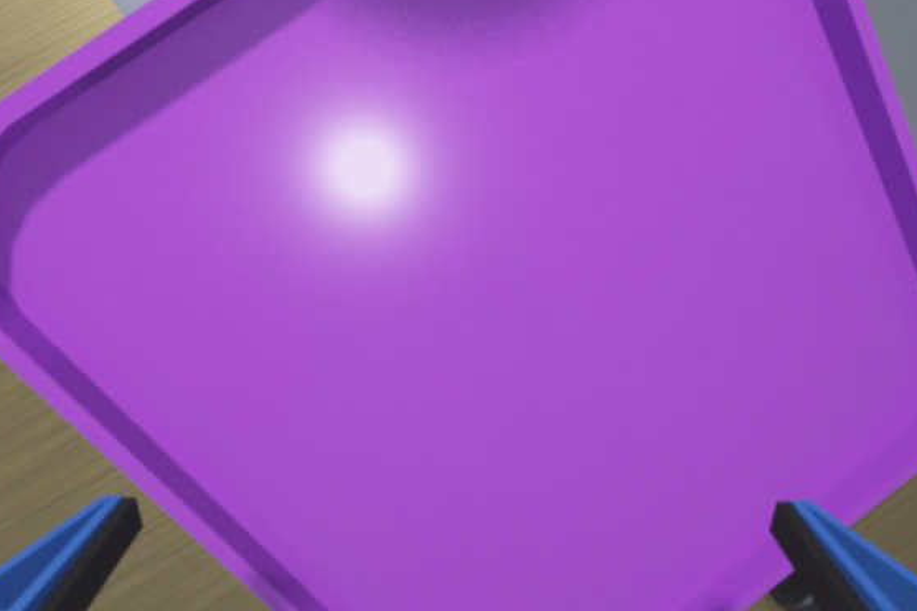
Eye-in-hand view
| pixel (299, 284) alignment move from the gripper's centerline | left 0.04 metres, up 0.02 metres |
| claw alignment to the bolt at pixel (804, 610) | right 0.11 metres, down 0.10 metres |
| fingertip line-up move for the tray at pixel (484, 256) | right 0.01 metres, up 0.02 metres |
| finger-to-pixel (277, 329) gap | 0.07 metres |
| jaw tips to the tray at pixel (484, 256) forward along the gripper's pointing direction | 0.06 metres |
